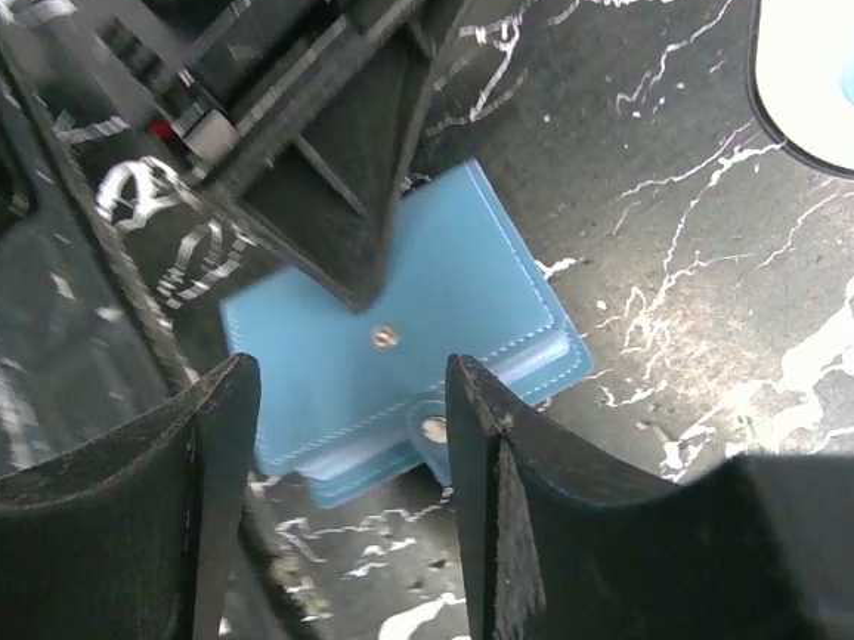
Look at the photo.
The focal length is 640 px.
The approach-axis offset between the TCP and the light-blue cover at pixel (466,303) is 0.042 m.
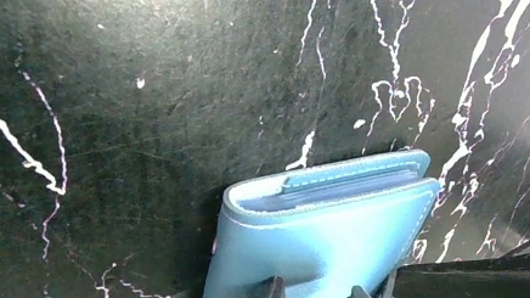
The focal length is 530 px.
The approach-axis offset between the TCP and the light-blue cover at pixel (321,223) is 0.007 m.
